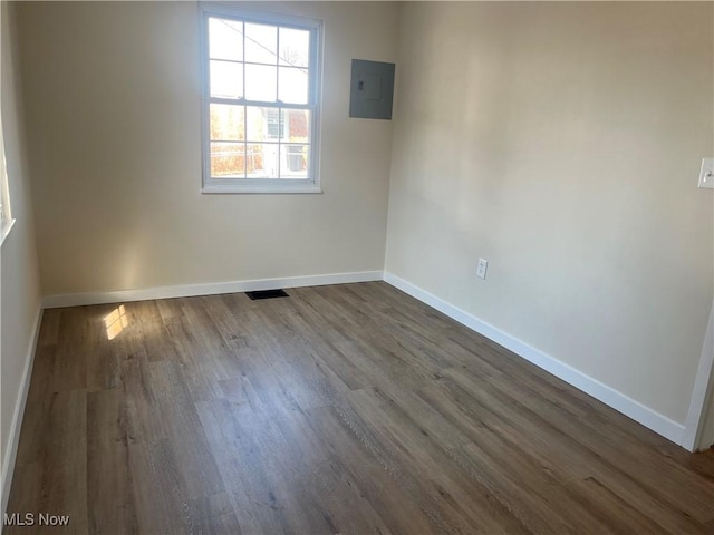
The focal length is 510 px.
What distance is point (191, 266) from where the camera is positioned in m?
3.79

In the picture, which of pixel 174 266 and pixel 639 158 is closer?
pixel 639 158

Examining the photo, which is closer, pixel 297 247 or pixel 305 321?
pixel 305 321

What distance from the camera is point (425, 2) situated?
146 inches

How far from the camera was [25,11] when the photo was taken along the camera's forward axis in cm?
298

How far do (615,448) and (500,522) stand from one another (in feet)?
2.57

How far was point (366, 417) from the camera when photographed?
90.0 inches

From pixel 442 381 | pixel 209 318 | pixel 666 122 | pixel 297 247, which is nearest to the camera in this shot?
pixel 666 122

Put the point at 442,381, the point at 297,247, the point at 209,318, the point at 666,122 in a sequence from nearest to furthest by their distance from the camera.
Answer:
the point at 666,122, the point at 442,381, the point at 209,318, the point at 297,247

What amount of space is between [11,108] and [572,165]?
2.87 m

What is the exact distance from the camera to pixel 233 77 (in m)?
3.65

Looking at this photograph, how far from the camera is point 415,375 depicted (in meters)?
2.73

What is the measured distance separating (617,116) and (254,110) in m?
2.46

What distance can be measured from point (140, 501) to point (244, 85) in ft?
9.55

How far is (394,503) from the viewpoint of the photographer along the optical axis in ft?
5.75

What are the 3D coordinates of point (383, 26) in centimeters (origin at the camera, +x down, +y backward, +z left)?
(-189, -396, -21)

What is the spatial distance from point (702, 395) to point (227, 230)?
3094 mm

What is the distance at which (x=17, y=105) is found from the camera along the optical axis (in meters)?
2.80

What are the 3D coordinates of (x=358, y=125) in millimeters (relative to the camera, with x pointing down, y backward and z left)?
(-1148, -4086, -14)

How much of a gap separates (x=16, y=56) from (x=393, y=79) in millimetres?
2558

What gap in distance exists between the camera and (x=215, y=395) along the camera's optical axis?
240 centimetres

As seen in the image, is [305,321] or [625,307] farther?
[305,321]

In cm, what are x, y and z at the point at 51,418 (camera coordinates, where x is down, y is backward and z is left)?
(64, -213, 129)
